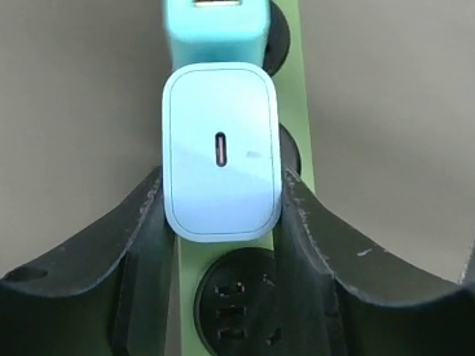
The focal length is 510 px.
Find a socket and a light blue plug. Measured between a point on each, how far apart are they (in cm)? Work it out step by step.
Socket: at (234, 307), depth ≈ 16.5 cm
Light blue plug: at (220, 126), depth ≈ 12.9 cm
Offset in the image plane ≈ 6.0 cm
Depth offset = 16.5 - 12.9 = 3.6 cm
Distance = √(offset in the image plane² + depth offset²) = √(6.0² + 3.6²) = 7.0 cm
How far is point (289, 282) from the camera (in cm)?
11.2
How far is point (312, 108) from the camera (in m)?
0.205
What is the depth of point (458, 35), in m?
0.216
